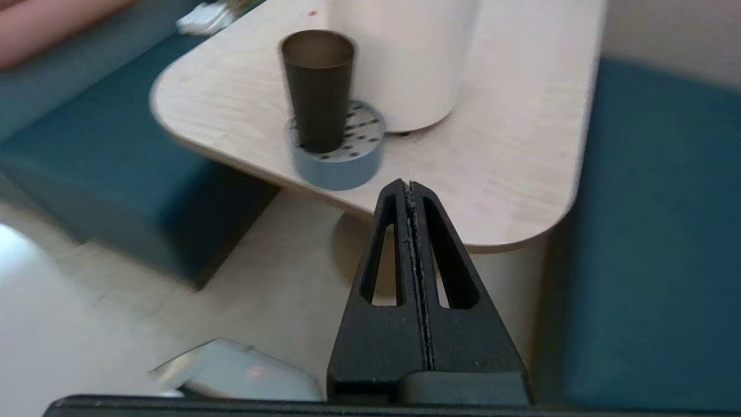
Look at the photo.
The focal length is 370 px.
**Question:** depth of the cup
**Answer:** 39.0 cm

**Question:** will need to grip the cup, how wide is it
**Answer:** 6.2 cm

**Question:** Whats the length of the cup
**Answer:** 12.7 cm

